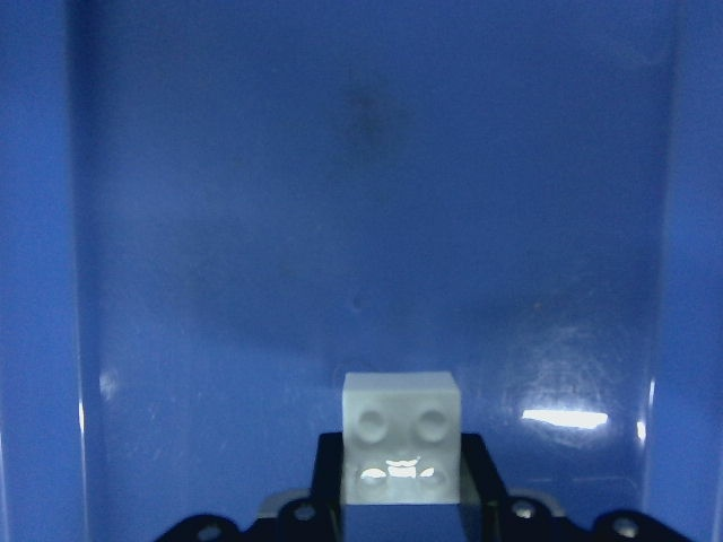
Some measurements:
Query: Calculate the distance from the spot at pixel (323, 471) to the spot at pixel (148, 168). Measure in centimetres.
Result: Close to 13.1 cm.
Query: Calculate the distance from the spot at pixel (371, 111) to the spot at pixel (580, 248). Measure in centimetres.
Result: Close to 9.0 cm.
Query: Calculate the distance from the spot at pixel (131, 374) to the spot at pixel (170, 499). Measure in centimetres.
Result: Close to 5.4 cm.
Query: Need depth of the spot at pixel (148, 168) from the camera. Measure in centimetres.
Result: Maybe 19.7 cm.
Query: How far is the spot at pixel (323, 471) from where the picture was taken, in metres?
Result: It's 0.133 m away.
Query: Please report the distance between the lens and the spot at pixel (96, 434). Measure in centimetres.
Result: Close to 21.0 cm.
